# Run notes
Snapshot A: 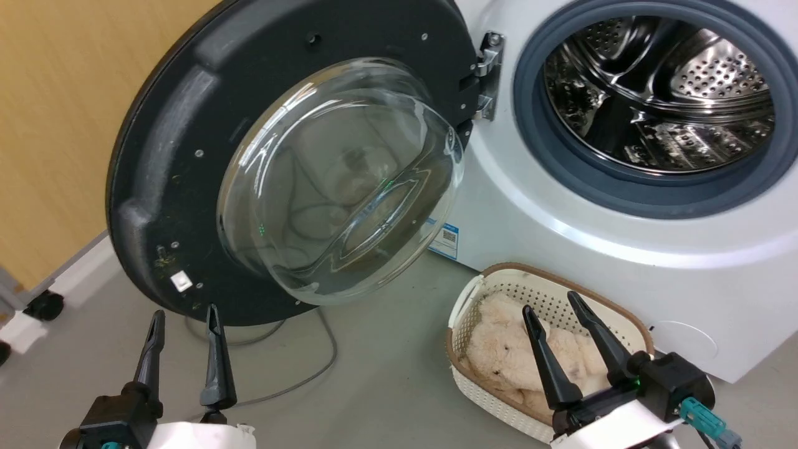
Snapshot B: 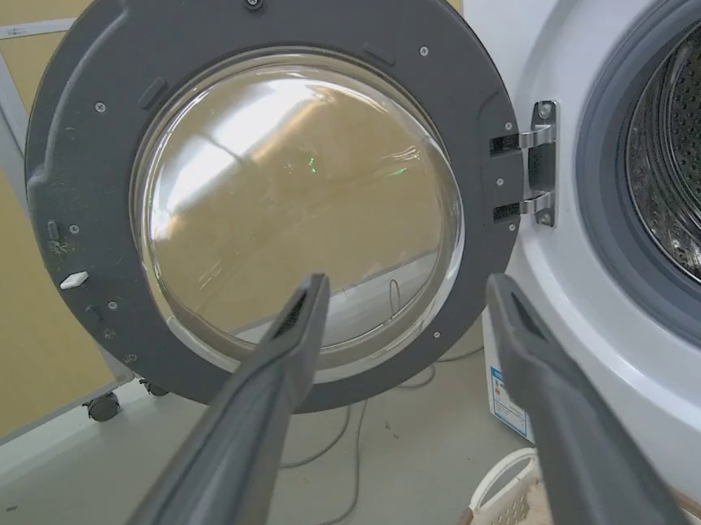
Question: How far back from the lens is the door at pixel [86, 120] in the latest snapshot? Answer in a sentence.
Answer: The depth is 334mm.

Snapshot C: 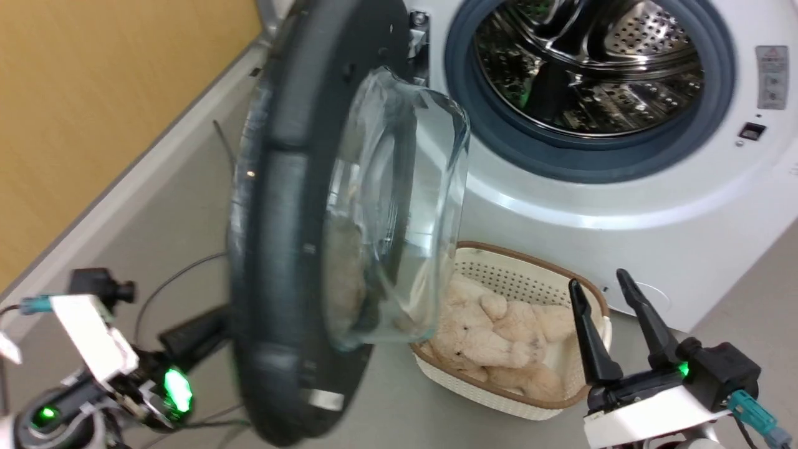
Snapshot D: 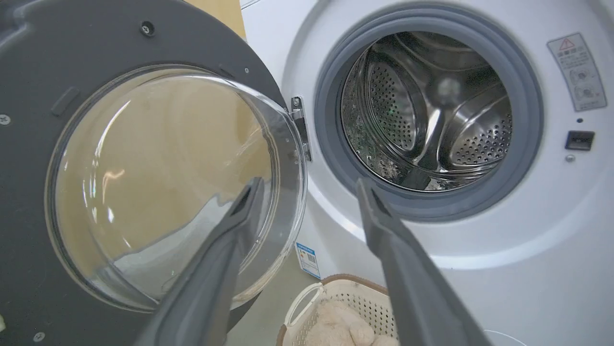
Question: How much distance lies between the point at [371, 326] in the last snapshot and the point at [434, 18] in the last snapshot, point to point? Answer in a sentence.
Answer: I'd say 593mm.

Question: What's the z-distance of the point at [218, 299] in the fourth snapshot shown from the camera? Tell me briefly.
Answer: Close to 64mm.

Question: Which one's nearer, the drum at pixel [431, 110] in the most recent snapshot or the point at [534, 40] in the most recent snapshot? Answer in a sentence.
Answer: The point at [534, 40] in the most recent snapshot is in front.

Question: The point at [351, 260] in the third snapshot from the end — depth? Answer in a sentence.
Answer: It's 380mm away.

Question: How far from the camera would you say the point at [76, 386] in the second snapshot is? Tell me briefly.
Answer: Around 914mm.

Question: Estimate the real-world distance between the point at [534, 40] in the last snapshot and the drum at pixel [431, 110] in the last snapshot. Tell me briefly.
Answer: Around 460mm, point to point.

